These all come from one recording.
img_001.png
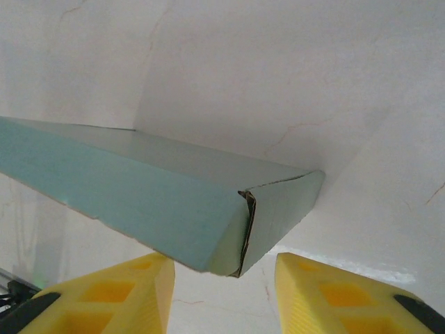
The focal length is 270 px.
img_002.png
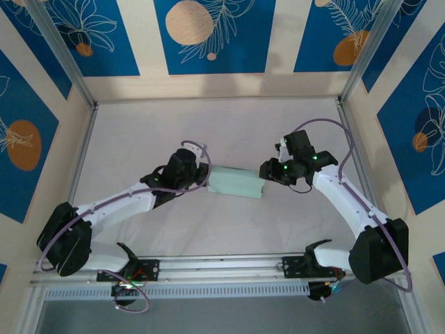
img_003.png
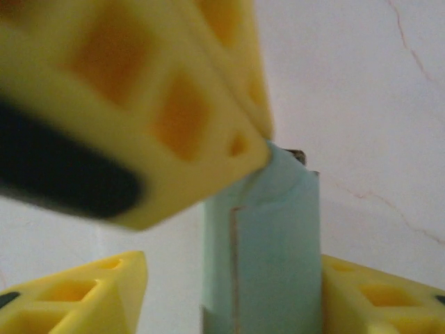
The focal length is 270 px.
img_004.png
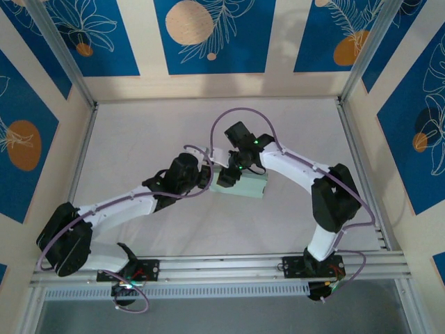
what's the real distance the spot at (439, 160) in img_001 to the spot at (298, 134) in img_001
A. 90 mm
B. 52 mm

A

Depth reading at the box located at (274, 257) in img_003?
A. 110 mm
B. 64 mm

B

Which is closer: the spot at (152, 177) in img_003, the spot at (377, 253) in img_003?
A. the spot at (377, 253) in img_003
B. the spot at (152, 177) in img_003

B

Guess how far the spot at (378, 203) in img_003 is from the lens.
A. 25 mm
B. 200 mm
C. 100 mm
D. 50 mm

B

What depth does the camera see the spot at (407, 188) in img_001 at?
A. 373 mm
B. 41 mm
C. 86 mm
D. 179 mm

D

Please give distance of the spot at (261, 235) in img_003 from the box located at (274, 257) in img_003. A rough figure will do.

7 mm.

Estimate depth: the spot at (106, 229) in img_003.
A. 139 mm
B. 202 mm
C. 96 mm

B

